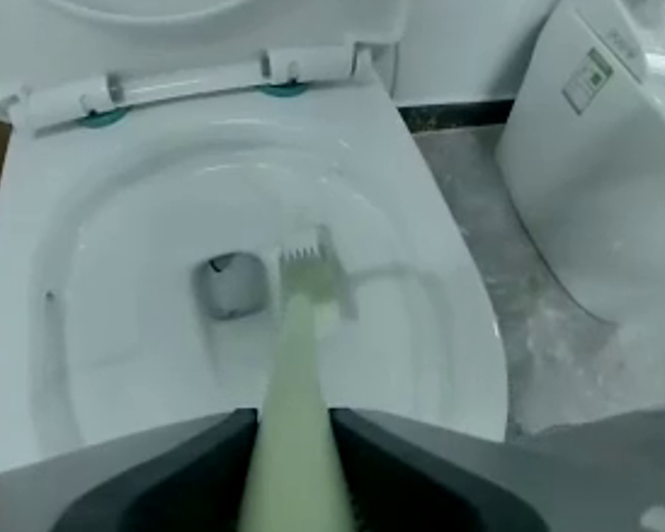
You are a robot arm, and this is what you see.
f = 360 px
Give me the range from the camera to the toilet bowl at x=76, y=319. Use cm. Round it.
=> 26cm
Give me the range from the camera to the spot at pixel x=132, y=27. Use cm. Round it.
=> 20cm
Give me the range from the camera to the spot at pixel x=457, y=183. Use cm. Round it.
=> 82cm
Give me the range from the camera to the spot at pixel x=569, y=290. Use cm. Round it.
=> 72cm
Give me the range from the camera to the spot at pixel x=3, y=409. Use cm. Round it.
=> 17cm
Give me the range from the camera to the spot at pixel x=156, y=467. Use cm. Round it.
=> 7cm
